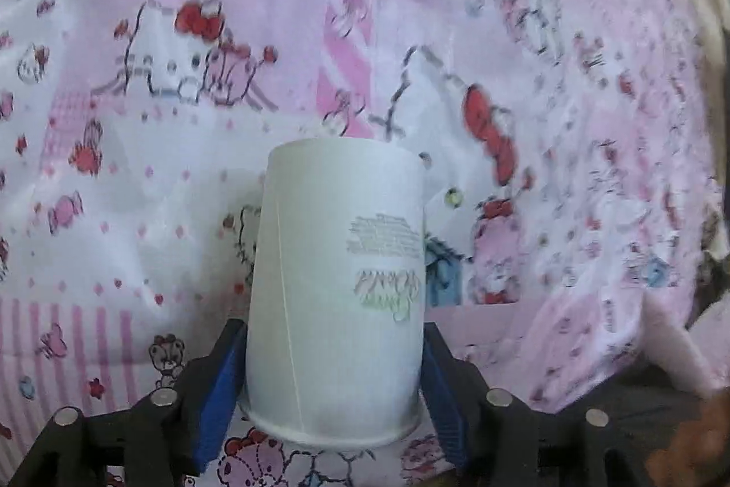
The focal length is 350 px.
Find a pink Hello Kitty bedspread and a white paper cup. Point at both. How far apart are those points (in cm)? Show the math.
Pink Hello Kitty bedspread: at (106, 56), depth ≈ 11.2 cm
White paper cup: at (335, 320), depth ≈ 8.8 cm
Offset in the image plane ≈ 13.7 cm
Depth offset = 11.2 − 8.8 = 2.4 cm
Straight-line distance = √(offset in the image plane² + depth offset²) = √(13.7² + 2.4²) = 13.9 cm
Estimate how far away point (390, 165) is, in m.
0.098
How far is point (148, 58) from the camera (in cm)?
12.0
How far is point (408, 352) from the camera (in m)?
0.094
